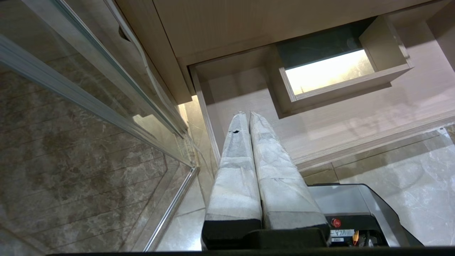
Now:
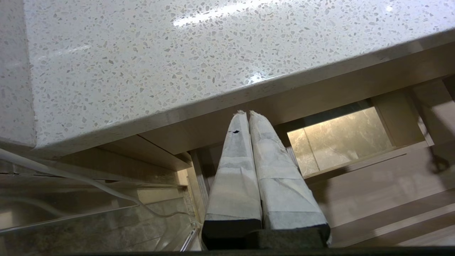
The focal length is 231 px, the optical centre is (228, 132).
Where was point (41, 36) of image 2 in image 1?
out of view
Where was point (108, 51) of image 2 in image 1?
out of view
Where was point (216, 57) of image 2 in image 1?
out of view
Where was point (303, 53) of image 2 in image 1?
out of view
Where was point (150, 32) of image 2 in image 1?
out of view
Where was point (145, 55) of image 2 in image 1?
out of view
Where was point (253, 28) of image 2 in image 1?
out of view
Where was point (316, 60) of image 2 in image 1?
out of view
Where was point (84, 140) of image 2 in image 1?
out of view
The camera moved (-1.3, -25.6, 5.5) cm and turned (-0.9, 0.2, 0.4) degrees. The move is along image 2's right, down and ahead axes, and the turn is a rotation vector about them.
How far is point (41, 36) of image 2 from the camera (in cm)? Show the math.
Match in image 1: out of view, so can't triangulate
Estimated depth ≈ 22.9 cm
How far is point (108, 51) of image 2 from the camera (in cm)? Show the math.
Match in image 1: out of view, so can't triangulate
Estimated depth ≈ 22.3 cm
